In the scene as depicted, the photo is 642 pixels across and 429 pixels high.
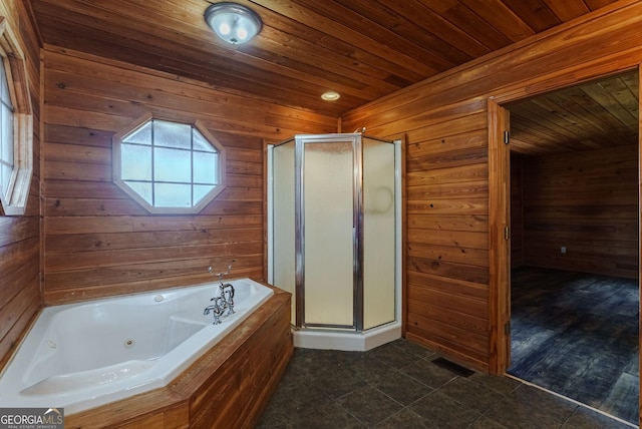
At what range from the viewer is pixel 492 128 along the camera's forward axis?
6.78 ft

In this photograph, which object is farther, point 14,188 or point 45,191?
point 45,191

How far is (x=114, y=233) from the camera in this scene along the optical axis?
2.20 m

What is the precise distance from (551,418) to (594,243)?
5288 mm

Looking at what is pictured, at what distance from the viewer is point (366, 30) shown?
5.87 feet

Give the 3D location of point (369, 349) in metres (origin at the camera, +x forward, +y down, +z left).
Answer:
(2.47, 1.13, -0.41)

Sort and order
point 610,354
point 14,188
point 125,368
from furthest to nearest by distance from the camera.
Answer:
1. point 610,354
2. point 14,188
3. point 125,368

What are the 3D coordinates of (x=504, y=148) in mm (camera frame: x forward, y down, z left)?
(2082, -462, -1286)

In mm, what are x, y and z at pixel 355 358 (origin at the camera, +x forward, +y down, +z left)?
(2340, 1136, -273)

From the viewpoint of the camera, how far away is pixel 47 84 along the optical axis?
1966mm

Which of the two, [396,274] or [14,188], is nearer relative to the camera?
[14,188]

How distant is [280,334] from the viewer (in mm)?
2107

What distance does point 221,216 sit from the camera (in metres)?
2.65

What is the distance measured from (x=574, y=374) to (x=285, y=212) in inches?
98.4

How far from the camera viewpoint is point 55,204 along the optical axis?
6.57ft

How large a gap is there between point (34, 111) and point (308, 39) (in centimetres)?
170

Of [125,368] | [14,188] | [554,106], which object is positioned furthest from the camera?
[554,106]

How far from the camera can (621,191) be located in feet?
16.8

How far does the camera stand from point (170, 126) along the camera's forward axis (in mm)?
2463

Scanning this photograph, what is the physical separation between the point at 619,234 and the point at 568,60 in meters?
5.21

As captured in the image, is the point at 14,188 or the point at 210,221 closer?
the point at 14,188

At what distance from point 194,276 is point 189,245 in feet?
0.88

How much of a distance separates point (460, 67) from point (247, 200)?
2085 millimetres
